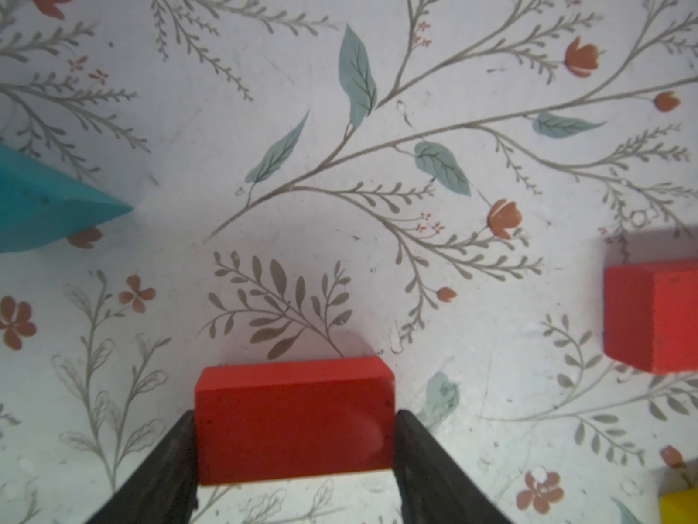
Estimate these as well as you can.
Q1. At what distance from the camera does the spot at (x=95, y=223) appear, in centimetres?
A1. From the viewpoint of this photo, the spot at (x=95, y=223) is 8.4 centimetres away.

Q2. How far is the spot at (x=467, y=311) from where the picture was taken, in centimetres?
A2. In this image, the depth of the spot at (x=467, y=311) is roughly 10.7 centimetres.

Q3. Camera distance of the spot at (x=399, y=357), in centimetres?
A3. In camera coordinates, the spot at (x=399, y=357) has a depth of 10.5 centimetres.

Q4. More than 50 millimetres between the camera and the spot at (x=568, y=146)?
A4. Yep.

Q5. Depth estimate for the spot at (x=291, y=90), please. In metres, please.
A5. From the lens, the spot at (x=291, y=90) is about 0.093 metres away.

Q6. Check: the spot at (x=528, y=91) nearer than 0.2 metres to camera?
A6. Yep.

